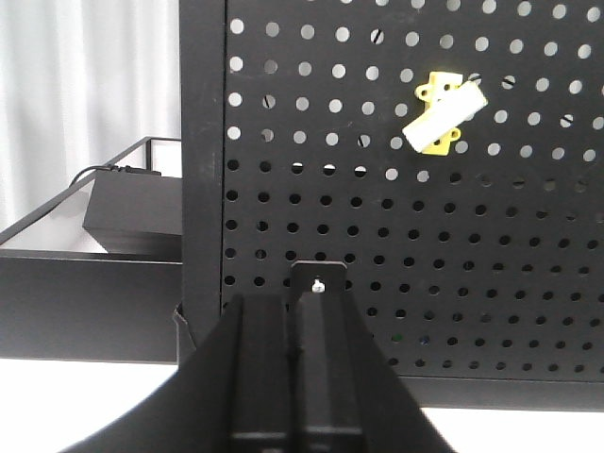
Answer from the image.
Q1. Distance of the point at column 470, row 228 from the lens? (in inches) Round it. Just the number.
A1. 9

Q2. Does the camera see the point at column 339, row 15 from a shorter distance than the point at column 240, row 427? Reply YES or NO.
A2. NO

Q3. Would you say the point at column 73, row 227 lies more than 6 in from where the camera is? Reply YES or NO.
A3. YES

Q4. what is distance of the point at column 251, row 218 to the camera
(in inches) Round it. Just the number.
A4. 9

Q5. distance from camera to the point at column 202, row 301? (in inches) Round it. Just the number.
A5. 10

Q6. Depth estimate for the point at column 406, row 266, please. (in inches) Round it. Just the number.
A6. 10

